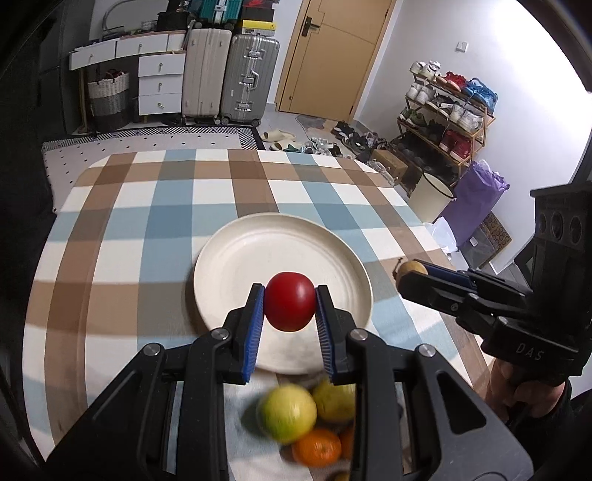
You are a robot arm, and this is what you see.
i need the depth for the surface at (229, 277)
0.25 m
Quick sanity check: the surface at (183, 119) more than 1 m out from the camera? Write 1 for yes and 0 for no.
1
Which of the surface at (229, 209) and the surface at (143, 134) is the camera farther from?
The surface at (143, 134)
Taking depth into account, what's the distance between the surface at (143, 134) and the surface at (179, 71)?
0.53 m
